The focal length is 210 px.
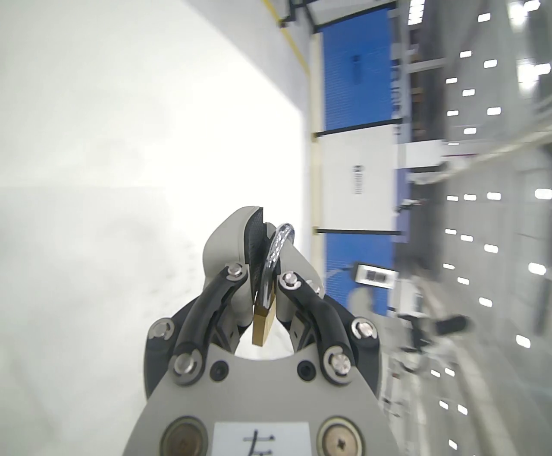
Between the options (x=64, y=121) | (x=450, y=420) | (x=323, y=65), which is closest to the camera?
(x=64, y=121)

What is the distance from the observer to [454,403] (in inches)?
149.07

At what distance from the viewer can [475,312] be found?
434.4cm

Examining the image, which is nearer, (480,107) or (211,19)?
(211,19)

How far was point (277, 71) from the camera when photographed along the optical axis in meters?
1.92

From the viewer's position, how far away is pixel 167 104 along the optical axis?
0.21 m

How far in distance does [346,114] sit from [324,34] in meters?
1.22

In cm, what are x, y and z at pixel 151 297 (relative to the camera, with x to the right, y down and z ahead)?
(-11.9, 7.0, 20.5)

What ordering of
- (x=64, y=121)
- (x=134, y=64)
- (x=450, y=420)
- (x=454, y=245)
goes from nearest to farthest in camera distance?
(x=64, y=121)
(x=134, y=64)
(x=450, y=420)
(x=454, y=245)

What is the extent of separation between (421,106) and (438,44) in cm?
141.9

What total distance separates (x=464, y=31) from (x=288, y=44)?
512.3 cm

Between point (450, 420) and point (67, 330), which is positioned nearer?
point (67, 330)

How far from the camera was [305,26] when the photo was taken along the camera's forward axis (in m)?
2.57

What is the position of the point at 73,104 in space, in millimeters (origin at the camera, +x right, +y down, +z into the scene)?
(-142, -90, 139)

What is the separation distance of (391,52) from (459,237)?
4.73 meters

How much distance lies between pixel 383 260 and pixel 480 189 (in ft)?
13.06

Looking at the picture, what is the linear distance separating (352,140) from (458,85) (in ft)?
12.70

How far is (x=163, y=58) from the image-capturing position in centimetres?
19.8

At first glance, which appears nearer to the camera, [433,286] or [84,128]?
[84,128]

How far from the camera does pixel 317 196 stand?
3292 millimetres

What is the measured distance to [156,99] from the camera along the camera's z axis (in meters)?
0.20

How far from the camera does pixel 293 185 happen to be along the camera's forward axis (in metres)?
0.54

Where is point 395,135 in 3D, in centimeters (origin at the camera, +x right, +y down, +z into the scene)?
(166.5, -120.4, 262.7)
